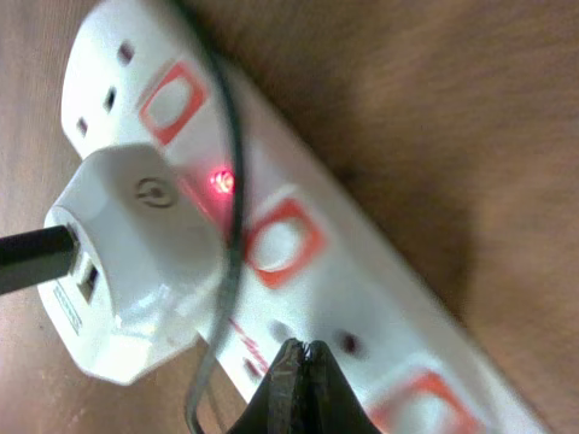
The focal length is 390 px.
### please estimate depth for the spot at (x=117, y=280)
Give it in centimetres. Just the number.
8.9

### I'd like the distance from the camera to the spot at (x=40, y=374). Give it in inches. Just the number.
14.0

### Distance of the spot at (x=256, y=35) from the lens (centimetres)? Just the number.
12.3

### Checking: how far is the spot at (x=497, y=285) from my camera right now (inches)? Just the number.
3.7

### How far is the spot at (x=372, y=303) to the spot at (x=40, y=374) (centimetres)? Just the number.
37.3

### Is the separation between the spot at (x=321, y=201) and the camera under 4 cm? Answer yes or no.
no

